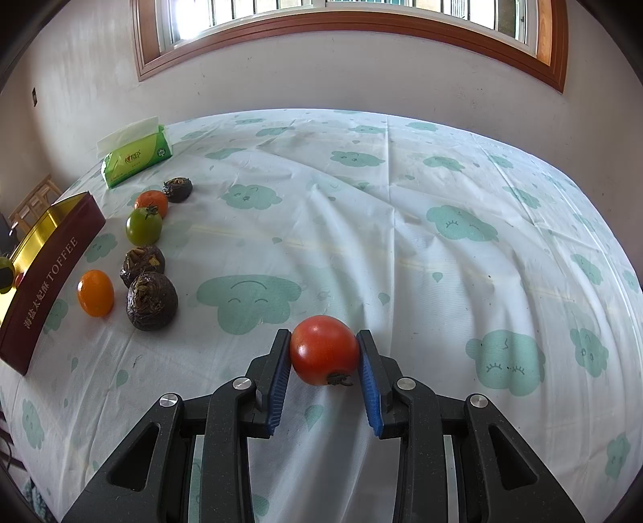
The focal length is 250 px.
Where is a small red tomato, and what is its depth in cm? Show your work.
Pixel: (324, 351)
Edge pixels: (289, 350), (358, 350)
Size in pixels = 358 - 289 = 69 px
Actual size ~ 3.0 cm
Distance = focal length * actual size / size in pixels = 250 * 3.0 / 69 = 10.9 cm
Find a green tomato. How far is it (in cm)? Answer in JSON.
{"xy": [144, 225], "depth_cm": 16.7}
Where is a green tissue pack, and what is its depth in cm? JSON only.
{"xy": [137, 146], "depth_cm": 28.4}
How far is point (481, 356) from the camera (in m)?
0.12
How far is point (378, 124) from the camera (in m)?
0.38
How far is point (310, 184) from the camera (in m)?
0.23
